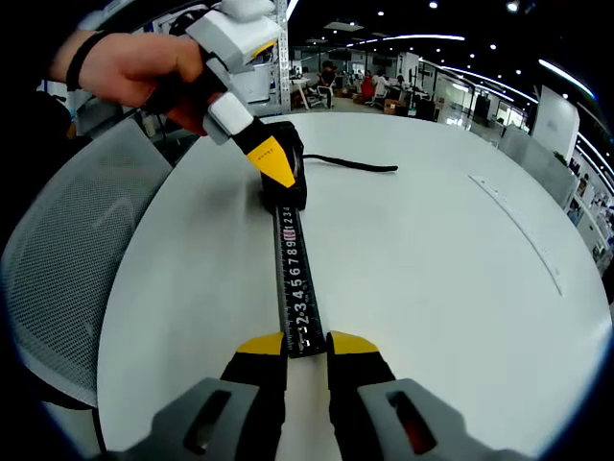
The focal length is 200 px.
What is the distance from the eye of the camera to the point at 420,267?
0.165 meters

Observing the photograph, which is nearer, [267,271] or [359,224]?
[267,271]

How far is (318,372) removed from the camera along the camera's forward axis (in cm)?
11.0

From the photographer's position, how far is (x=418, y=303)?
0.141 m

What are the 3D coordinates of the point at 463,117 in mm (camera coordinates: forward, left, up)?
(3348, -3868, 3010)

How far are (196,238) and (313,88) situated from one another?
4289 millimetres

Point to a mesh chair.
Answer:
(68, 279)

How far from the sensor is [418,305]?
14.0cm

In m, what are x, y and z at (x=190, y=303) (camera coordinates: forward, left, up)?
(0.143, 0.102, -0.056)

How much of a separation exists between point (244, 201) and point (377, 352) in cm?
21.7

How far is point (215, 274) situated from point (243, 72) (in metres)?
1.225

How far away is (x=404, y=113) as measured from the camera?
3.439m

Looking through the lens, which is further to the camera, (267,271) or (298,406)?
(267,271)

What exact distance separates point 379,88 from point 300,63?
6.383 feet

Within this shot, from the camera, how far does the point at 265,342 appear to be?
0.294 ft

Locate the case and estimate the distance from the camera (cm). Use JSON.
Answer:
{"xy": [298, 195], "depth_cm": 20.3}

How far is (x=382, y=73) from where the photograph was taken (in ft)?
12.807

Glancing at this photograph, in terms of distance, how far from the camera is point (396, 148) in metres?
0.362

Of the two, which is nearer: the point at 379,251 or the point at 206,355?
the point at 206,355
